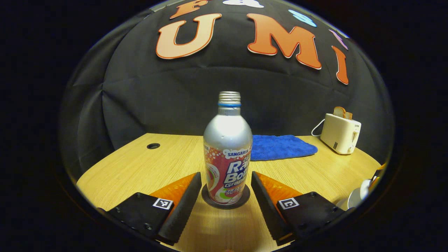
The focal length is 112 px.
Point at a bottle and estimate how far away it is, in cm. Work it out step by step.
Location: (227, 157)
Edge pixels: (204, 149), (251, 147)
Size in the image = √((251 - 204)² + (149 - 147)²) = 47 px
Actual size ≈ 5.1 cm
Depth = focal length · actual size / size in the image = 112 · 5.1 / 47 = 12.2 cm
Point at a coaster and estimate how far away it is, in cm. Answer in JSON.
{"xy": [226, 206], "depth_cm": 14.8}
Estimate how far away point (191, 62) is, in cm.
33.0
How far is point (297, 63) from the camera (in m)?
0.32
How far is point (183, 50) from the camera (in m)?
0.30
